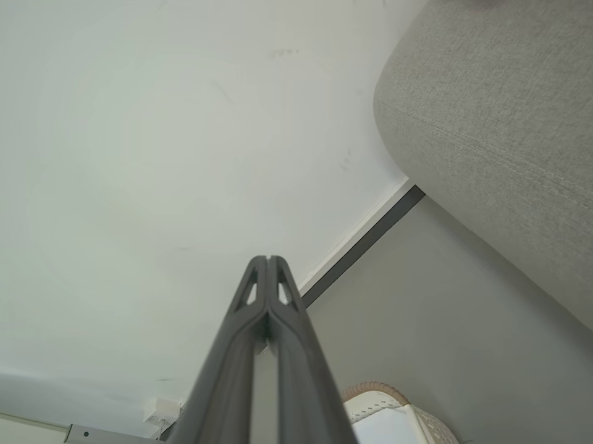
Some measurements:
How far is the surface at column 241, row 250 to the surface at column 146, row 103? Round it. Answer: approx. 34 centimeters
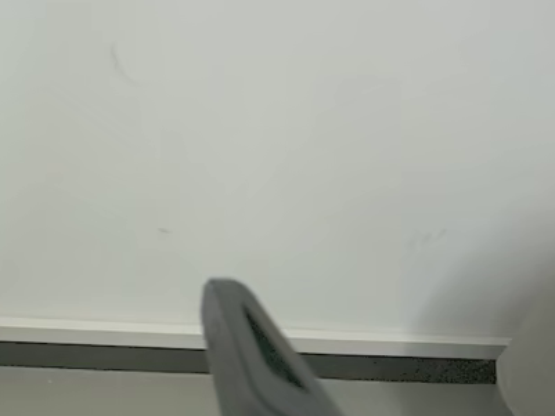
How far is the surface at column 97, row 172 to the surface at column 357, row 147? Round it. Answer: approx. 25 centimeters
